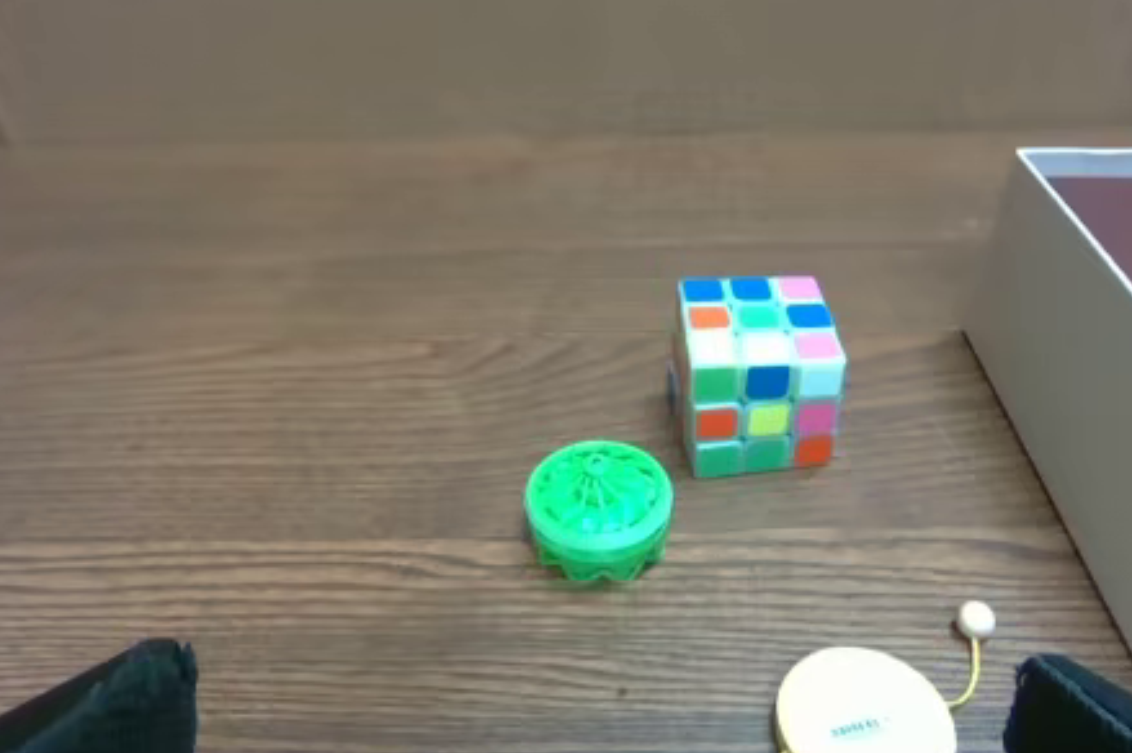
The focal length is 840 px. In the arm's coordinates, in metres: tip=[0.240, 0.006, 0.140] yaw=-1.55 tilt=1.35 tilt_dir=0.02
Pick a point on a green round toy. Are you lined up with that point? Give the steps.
Green round toy: pixel (599, 486)
Spot straight below the gripper: below the picture
Gap right in the picture ≈ -0.003 m
Gap up in the picture ≈ 0.157 m
Picture right, in the arm's axes = (cos(yaw), sin(yaw)) = (cos(-1.55), sin(-1.55)) = (0.021, -1.000)
Picture up, in the arm's axes = (-sin(yaw), cos(yaw)) = (1.000, 0.021)
Move = gap right × picture right + gap up × picture up = -0.003 × (0.021, -1.000) + 0.157 × (1.000, 0.021) = (0.157, 0.006) m
Target = tip + move = (0.240, 0.006) + (0.157, 0.006) = (0.397, 0.012) m
Distance to move = √(0.157² + 0.006²) = 0.157 m
Lined up (within 0.02 m)? 0.157 ≥ 0.02, so no
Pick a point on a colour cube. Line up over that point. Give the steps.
Colour cube: pixel (754, 341)
Spot straight below the gripper: below the picture
Gap right in the picture ≈ 0.054 m
Gap up in the picture ≈ 0.197 m
Picture right, in the arm's axes = (cos(yaw), sin(yaw)) = (cos(-1.55), sin(-1.55)) = (0.021, -1.000)
Picture up, in the arm's axes = (-sin(yaw), cos(yaw)) = (1.000, 0.021)
Move = gap right × picture right + gap up × picture up = 0.054 × (0.021, -1.000) + 0.197 × (1.000, 0.021) = (0.198, -0.050) m
Target = tip + move = (0.240, 0.006) + (0.198, -0.050) = (0.438, -0.044) m
Distance to move = √(0.198² + (-0.050)²) = 0.204 m
Lined up before moving (within 0.02 m)? 0.204 ≥ 0.02, so no
